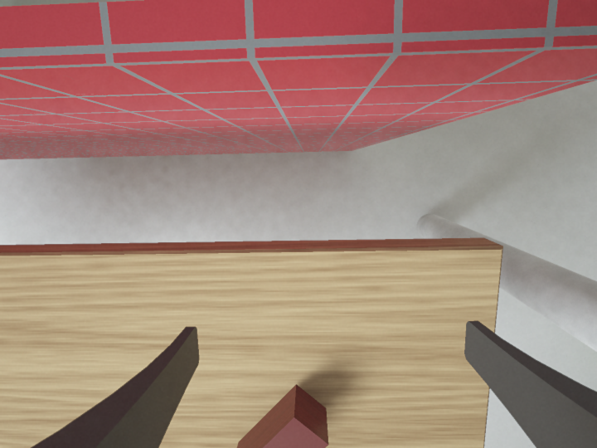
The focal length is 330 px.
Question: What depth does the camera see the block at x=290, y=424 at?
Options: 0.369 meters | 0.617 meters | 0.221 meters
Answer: 0.221 meters

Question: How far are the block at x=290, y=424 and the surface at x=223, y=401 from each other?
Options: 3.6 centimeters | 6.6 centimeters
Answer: 6.6 centimeters

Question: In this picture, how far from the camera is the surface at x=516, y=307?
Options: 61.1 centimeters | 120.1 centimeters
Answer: 120.1 centimeters

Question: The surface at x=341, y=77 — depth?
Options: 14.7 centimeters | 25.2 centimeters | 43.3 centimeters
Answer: 14.7 centimeters

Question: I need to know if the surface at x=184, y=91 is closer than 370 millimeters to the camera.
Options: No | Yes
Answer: Yes

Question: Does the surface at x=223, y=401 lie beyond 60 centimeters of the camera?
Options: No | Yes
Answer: No

